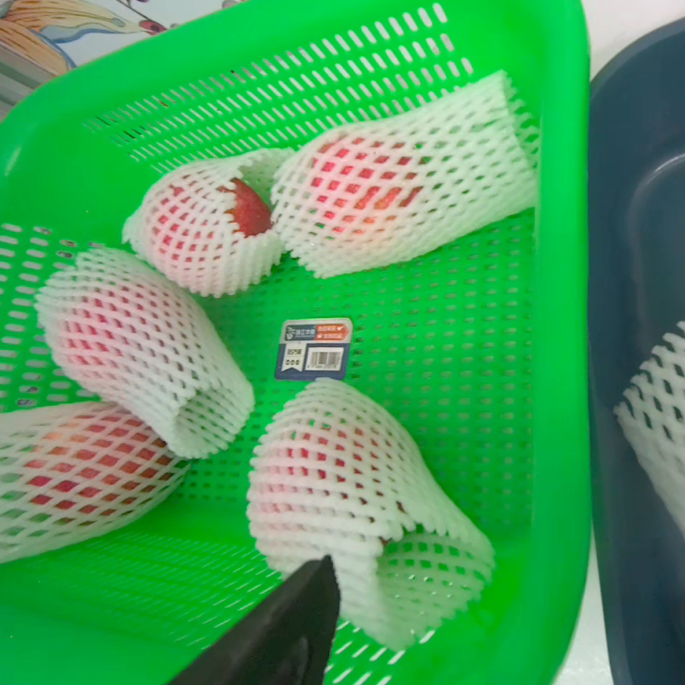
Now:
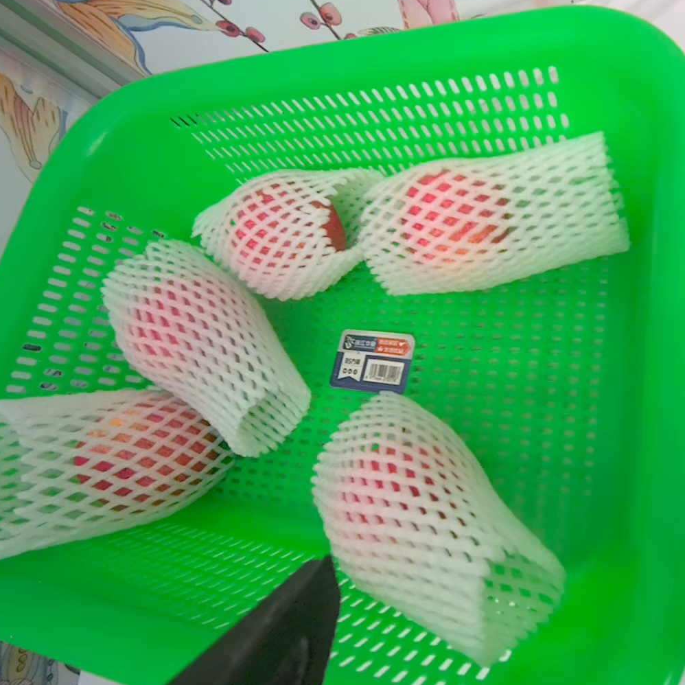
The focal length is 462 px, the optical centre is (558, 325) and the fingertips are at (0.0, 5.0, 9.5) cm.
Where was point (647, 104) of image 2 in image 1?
[533, 29]
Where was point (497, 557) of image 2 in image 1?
[393, 534]
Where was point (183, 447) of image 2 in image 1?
[129, 454]
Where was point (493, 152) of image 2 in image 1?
[402, 111]
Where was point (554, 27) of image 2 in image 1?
out of view
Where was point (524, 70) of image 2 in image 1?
[408, 12]
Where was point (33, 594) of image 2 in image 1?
out of view
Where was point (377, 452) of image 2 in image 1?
[293, 439]
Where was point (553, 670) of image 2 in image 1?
[467, 646]
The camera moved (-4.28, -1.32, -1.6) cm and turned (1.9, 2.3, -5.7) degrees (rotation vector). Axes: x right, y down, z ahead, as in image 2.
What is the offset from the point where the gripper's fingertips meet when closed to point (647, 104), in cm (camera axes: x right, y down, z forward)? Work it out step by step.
In image 1: (533, 29)
Lens distortion: small
Corrected for the turn = (533, 29) rotated by (-1.9, -2.3, 5.7) degrees = (543, 48)
Parallax in x = 543 - 647 = -104 px
Pixels from centre = 543 - 558 = -15 px
Depth = (focal length × move right - pixels from centre × move ahead) / parallax = (462 × (-4.28) - (-15) × (-1.6)) / (-104) = (-1977.36 - 24) / (-104) = -2001.36 / (-104) = 19.2 cm
Right of the camera ≈ 3.7 cm
Down from the camera ≈ -8.6 cm
Offset = (right, down, depth) - fingertips = (3.7, -8.6, 19.2) - (0.0, 5.0, 9.5) = (3.7, -13.6, 9.7) cm
Is that point where the fingertips would close? no
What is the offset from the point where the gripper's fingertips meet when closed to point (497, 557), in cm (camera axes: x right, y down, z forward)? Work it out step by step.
In image 1: (393, 534)
Lens distortion: small
Corrected for the turn = (393, 534) rotated by (-1.9, -2.3, 5.7) degrees = (348, 537)
Parallax in x = 348 - 497 = -149 px
Pixels from centre = 348 - 558 = -210 px
Depth = (focal length × move right - pixels from centre × move ahead) / parallax = (462 × (-4.28) - (-210) × (-1.6)) / (-149) = (-1977.36 - 336) / (-149) = -2313.36 / (-149) = 15.5 cm
Right of the camera ≈ -2.1 cm
Down from the camera ≈ 7.4 cm
Offset = (right, down, depth) - fingertips = (-2.1, 7.4, 15.5) - (0.0, 5.0, 9.5) = (-2.1, 2.4, 6.0) cm
Is that point where the fingertips would close? no
